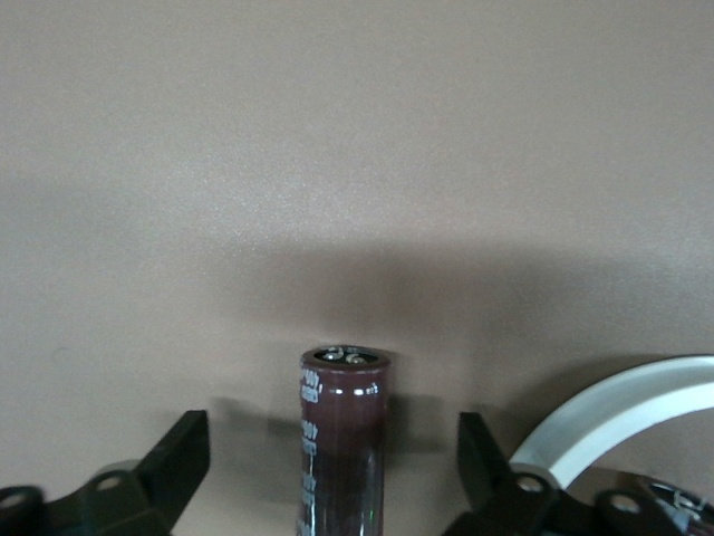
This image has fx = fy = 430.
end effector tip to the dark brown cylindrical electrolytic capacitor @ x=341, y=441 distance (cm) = 3.2
